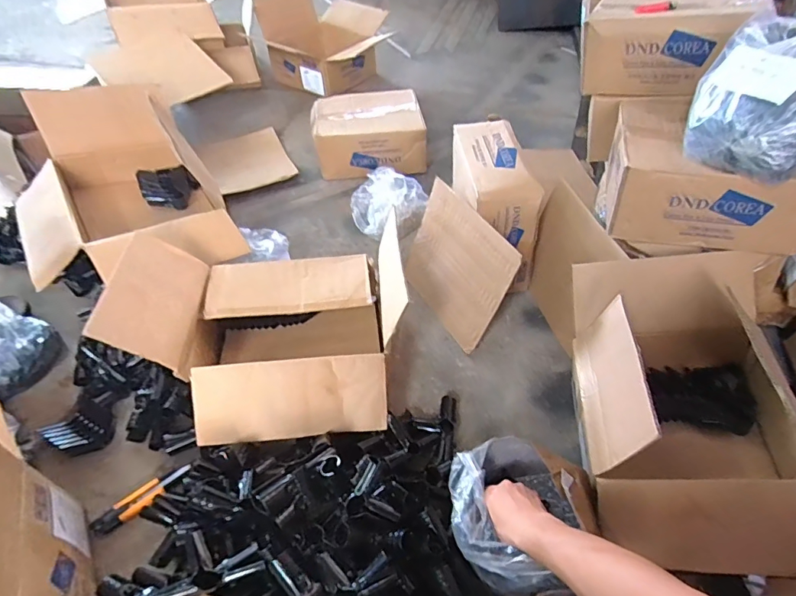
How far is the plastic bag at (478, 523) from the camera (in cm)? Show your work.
Opposite edges: (513, 436), (513, 594)
Real span ≈ 24.0 cm
Apparent span = 594 − 436 = 158 px
Focal length ≈ 440 px
Distance from the camera = focal length × real span / apparent span = 440 × 24.0 / 158 = 66.8 cm
